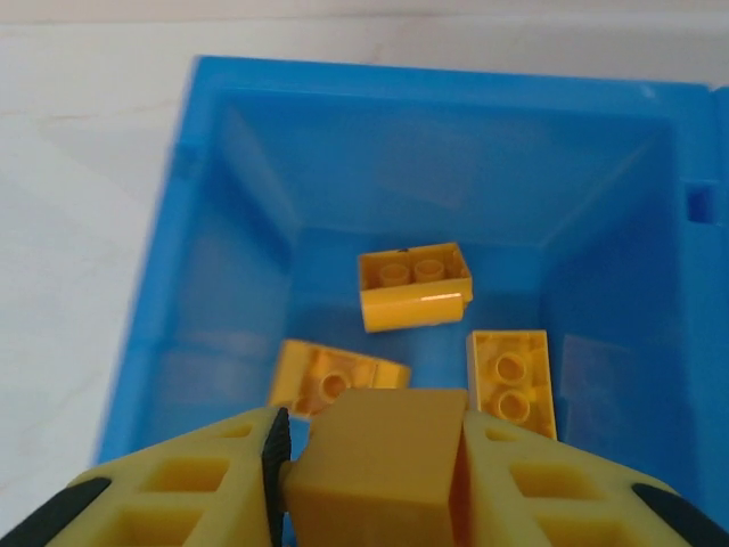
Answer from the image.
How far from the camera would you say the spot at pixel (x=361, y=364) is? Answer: Roughly 19.7 cm.
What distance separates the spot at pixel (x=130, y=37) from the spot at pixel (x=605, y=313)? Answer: Roughly 30.7 cm.
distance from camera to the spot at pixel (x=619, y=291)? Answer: Roughly 14.5 cm.
